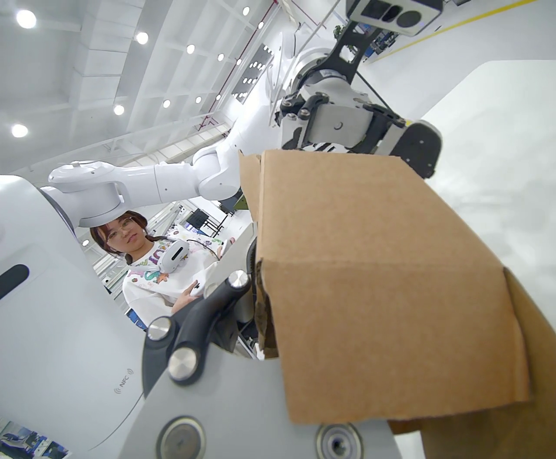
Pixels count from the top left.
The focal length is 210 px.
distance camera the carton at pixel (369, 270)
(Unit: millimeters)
61 millimeters
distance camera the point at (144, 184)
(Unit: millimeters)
456 millimeters
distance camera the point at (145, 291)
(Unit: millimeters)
802 millimeters
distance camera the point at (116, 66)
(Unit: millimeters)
3818 millimeters
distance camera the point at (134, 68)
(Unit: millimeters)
4068 millimeters
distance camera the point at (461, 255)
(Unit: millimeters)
63 millimeters
